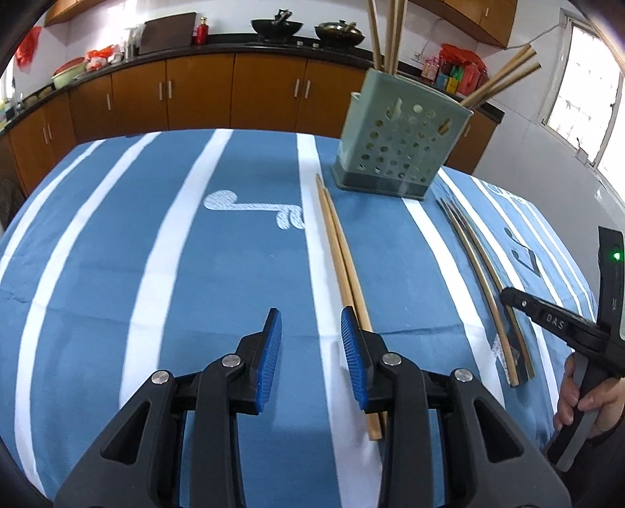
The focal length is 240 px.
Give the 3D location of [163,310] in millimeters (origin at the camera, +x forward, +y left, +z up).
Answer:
(141, 102, -39)

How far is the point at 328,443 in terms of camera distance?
108 millimetres

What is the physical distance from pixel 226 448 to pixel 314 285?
0.467 feet

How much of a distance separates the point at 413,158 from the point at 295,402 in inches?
10.65

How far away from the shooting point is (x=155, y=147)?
278 mm

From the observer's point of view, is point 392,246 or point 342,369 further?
point 392,246

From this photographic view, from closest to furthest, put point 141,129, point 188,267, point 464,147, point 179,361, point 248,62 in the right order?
point 179,361 < point 188,267 < point 248,62 < point 141,129 < point 464,147

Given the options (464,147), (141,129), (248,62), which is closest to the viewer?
(248,62)

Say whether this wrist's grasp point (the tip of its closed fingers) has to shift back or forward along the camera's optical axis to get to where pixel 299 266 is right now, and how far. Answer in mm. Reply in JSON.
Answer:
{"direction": "forward", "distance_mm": 60}

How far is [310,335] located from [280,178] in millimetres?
184

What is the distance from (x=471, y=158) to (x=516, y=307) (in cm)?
197.1

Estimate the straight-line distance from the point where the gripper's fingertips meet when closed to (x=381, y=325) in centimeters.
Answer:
6.6

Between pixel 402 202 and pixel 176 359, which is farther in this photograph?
pixel 402 202

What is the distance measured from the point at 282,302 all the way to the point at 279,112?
52.38 inches

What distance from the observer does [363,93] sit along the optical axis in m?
0.198

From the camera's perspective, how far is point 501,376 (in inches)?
5.80

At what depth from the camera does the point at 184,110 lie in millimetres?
1040

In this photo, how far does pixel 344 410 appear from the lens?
0.123 meters

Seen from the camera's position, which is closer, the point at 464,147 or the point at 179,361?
the point at 179,361

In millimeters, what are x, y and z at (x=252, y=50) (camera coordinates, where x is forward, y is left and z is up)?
(874, 300, 1035)

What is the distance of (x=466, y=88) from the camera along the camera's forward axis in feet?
4.135

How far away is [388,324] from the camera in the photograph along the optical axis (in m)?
0.170

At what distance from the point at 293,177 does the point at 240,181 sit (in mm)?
63

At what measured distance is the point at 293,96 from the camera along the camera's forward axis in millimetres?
1128

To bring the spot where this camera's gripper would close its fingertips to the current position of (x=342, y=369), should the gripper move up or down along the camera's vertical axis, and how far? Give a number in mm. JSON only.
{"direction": "down", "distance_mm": 40}

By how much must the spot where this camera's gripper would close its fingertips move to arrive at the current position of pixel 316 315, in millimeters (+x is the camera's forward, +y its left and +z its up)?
(34, -4, -9)

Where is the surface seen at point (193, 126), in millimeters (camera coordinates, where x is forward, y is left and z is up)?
(1133, 681, 737)
